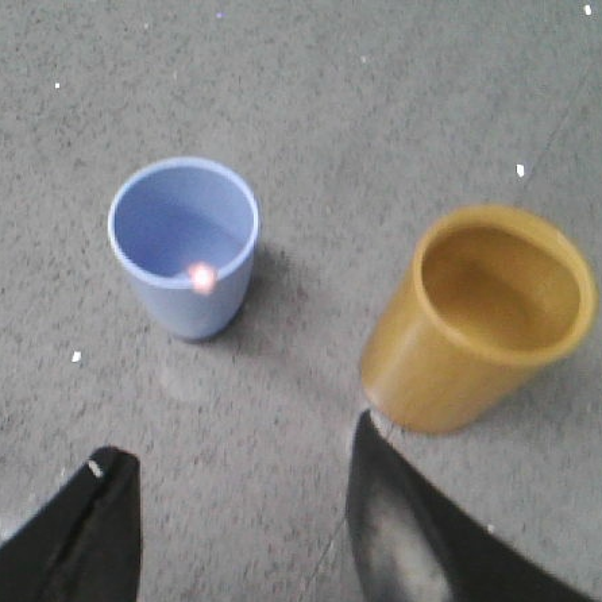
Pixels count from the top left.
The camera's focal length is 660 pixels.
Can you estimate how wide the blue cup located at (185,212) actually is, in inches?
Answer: roughly 2.9 in
